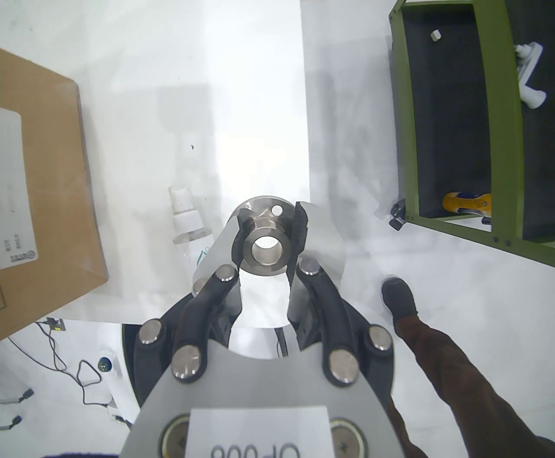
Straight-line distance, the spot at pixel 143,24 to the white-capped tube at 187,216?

About 7.9 in

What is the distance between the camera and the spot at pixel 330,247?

About 3.9 in

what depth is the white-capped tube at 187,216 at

About 8.8 in

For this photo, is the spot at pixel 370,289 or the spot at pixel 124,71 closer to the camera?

The spot at pixel 124,71

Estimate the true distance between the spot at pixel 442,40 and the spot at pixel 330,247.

About 34.6 in

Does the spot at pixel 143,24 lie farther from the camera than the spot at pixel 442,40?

No

